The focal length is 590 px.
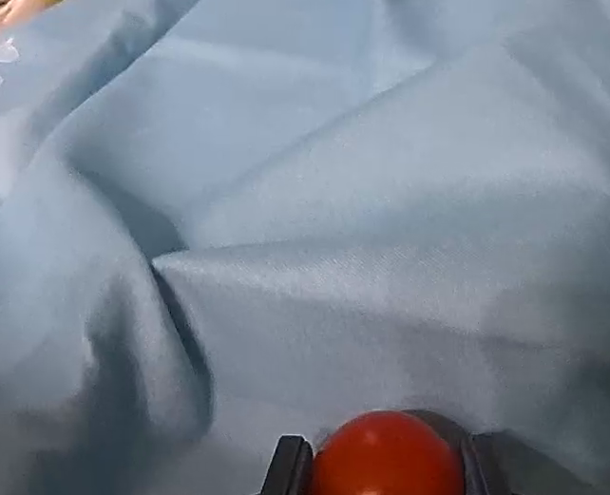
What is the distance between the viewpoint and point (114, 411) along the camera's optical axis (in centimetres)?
13.0

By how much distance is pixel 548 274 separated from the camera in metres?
0.111

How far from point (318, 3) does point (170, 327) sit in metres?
0.189

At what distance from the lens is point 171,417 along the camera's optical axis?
0.457ft

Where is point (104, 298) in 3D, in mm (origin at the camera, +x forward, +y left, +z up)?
(136, 49, -12)

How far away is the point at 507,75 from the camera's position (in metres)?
0.156

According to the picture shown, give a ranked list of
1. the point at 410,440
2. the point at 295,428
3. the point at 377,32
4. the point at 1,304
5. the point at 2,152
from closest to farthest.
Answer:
the point at 410,440
the point at 295,428
the point at 1,304
the point at 377,32
the point at 2,152

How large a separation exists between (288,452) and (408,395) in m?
0.028

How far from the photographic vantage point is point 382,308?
0.392 ft

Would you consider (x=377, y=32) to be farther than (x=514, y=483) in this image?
Yes

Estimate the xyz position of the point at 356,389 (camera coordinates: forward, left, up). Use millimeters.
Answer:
(125, -11, -31)

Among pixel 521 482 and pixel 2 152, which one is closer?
pixel 521 482

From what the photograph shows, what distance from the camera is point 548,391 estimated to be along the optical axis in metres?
0.104

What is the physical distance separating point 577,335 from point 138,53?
25.1cm

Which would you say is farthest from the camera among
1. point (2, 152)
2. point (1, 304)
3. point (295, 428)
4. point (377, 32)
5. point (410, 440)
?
point (2, 152)

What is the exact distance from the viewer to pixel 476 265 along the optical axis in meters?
0.118

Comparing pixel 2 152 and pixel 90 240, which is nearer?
pixel 90 240

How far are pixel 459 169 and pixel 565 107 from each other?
0.131 ft

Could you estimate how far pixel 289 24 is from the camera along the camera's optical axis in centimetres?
26.1

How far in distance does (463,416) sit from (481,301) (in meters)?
0.025

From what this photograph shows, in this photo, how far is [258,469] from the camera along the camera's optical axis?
133 mm

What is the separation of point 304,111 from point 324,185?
0.065m

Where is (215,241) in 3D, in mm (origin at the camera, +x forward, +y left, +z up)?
(153, 24, 2)
